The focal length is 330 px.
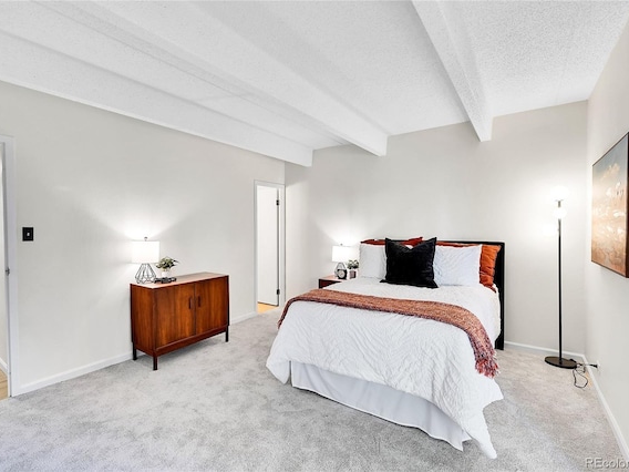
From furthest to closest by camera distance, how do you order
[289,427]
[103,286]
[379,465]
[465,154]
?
[465,154]
[103,286]
[289,427]
[379,465]

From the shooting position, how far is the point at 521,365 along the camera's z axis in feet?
10.8

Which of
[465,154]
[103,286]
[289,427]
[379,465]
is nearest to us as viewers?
[379,465]

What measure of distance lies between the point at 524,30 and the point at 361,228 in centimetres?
287

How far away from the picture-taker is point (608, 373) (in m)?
2.38

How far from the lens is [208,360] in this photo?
328 cm

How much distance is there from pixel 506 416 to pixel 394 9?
2723mm

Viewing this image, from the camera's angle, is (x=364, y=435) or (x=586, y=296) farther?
(x=586, y=296)

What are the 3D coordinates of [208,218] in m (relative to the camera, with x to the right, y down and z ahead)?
(-1.35, -0.22, 4.18)

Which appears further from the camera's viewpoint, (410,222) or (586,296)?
(410,222)

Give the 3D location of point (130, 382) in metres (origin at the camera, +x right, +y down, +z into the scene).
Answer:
(-1.59, 1.26, 2.81)

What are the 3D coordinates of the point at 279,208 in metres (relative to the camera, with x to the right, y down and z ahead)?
(-0.58, -0.44, 5.40)

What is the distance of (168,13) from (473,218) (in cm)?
350

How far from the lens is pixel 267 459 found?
6.22 feet

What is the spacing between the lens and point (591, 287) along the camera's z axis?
3023mm

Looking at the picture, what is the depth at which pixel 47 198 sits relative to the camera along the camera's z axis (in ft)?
8.91

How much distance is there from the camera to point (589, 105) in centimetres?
323

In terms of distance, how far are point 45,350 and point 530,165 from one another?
16.1 feet

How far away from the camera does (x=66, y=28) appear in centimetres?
192

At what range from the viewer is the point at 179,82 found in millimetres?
2725

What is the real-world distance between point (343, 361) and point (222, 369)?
1325 mm

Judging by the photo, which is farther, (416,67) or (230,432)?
(416,67)

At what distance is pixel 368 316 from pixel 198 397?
4.83 ft
